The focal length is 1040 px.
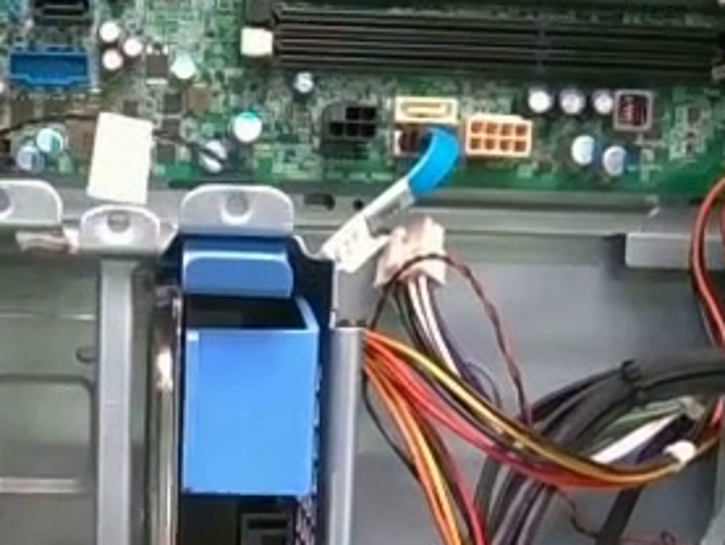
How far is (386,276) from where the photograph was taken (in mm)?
315

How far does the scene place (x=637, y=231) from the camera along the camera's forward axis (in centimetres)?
33.9

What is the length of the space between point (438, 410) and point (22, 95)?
0.15 meters

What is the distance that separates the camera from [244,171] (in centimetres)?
30.7

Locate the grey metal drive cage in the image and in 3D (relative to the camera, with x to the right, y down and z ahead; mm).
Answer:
(17, 491), at (-108, 68, 309)

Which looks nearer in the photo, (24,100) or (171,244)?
(171,244)

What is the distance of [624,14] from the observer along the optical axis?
0.33m

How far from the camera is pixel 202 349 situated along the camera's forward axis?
0.16m

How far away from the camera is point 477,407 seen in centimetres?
26.2

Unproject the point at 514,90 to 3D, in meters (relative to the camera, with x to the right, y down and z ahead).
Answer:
(0.043, -0.052, 0.319)

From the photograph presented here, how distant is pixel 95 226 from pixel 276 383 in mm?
38

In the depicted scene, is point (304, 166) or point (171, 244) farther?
point (304, 166)

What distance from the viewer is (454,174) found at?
1.047 feet

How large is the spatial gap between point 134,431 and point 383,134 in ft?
0.54

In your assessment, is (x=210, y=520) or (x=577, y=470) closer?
(x=210, y=520)

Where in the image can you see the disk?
(244, 407)

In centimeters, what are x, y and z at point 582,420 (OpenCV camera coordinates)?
(5.7, 4.0, 28.4)

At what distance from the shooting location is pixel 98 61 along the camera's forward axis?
297 millimetres
